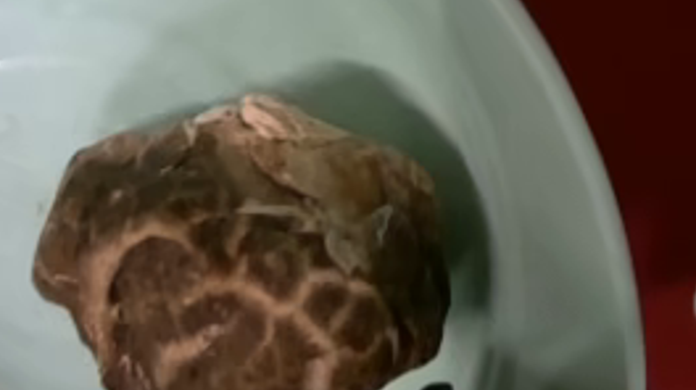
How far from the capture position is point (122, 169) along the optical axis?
0.358 ft

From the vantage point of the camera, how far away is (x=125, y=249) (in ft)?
0.341

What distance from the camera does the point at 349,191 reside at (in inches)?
3.96

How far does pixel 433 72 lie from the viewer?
97 millimetres

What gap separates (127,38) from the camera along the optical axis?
0.116m

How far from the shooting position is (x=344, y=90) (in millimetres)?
107

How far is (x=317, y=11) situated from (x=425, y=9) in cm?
1.8

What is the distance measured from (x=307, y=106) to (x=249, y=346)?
0.030 m

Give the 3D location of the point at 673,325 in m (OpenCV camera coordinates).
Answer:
(0.044, 0.018, 0.111)

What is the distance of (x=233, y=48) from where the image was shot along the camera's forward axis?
0.368ft

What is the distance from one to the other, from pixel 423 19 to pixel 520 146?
0.058ft

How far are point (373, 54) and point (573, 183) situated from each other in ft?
0.116

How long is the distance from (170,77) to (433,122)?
36 millimetres

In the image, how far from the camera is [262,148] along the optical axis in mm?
102

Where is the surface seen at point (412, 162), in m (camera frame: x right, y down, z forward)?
(0.008, -0.004, 0.103)

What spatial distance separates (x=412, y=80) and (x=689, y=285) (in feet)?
0.152

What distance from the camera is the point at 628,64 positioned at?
0.343ft

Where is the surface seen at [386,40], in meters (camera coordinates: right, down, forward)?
(0.005, -0.018, 0.100)
